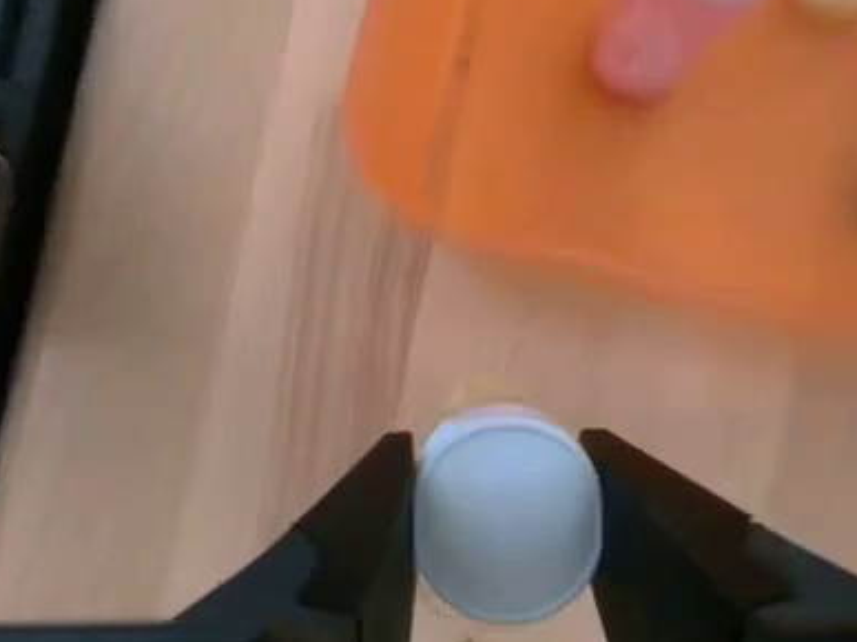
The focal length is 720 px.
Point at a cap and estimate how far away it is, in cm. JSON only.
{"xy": [506, 488], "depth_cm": 9.0}
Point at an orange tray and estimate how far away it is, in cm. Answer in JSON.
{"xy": [687, 200], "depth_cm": 17.6}
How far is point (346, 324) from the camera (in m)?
0.18
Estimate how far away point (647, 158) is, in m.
0.18
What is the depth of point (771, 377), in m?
0.17
